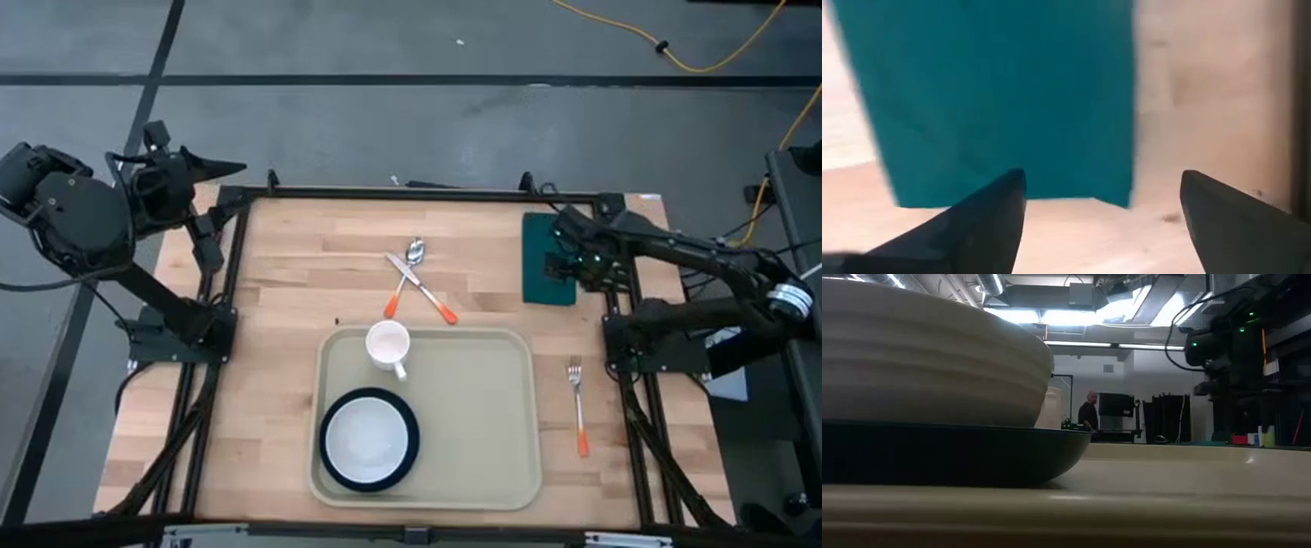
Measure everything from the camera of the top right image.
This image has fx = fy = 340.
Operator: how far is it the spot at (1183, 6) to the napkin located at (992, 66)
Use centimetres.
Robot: 8.2 cm.
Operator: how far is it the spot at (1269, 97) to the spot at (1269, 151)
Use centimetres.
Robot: 2.5 cm.
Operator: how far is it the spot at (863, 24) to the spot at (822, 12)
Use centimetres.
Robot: 1.9 cm.
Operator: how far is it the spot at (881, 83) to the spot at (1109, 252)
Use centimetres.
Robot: 13.4 cm.
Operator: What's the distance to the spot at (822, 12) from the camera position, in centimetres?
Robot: 14.0 cm.
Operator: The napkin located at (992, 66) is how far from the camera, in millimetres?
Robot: 141 mm.
